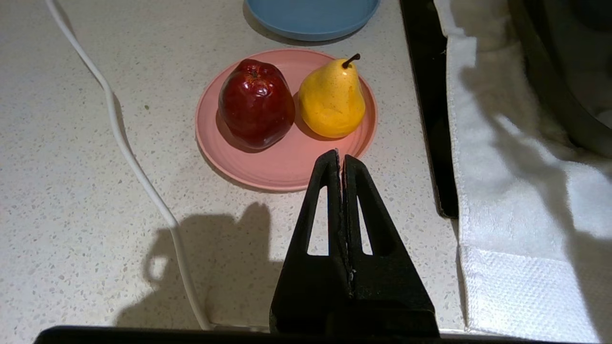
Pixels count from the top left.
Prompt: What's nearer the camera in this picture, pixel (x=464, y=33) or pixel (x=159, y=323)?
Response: pixel (x=159, y=323)

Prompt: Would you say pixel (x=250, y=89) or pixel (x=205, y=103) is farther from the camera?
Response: pixel (x=205, y=103)

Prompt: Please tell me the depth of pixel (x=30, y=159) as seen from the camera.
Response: 31.9 cm

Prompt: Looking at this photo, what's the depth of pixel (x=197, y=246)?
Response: 28.0 cm

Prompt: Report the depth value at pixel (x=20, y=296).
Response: 25.6 cm

